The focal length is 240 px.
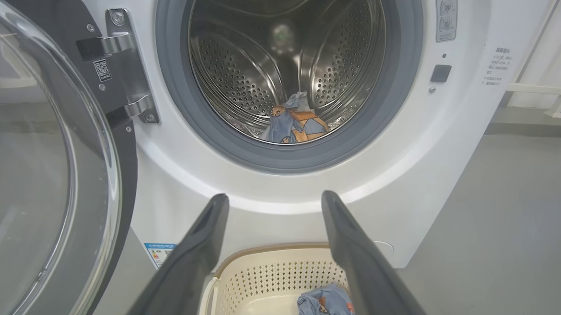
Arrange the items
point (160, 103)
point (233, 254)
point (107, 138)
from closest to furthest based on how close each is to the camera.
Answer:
point (107, 138) < point (160, 103) < point (233, 254)

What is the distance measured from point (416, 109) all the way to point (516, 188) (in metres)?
0.798

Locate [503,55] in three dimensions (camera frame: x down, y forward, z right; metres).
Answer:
(-0.125, 0.273, 0.273)

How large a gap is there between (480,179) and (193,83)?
1.000 meters

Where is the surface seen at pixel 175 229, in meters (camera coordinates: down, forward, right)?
(0.134, 0.433, -0.194)

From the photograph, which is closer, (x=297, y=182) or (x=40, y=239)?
(x=40, y=239)

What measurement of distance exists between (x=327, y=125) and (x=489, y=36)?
11.44 inches

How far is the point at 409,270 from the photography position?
54.7 cm

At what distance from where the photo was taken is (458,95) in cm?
30.9

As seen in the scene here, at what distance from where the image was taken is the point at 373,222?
43.7 centimetres

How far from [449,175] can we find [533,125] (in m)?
1.203

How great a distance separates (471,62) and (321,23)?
359 mm

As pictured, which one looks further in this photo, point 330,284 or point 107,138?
point 330,284

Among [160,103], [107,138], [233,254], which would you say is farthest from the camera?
[233,254]

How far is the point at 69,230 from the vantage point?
0.216m

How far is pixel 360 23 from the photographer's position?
1.819 feet

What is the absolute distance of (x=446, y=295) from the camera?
499mm

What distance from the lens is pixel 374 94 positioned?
1.141ft

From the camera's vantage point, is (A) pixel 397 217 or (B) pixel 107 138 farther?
(A) pixel 397 217

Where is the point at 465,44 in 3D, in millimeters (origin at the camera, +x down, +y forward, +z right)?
(-140, 280, 228)

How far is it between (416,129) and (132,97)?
0.397 meters

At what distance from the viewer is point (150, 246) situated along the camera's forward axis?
1.507 ft

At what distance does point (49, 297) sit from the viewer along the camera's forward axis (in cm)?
19.1
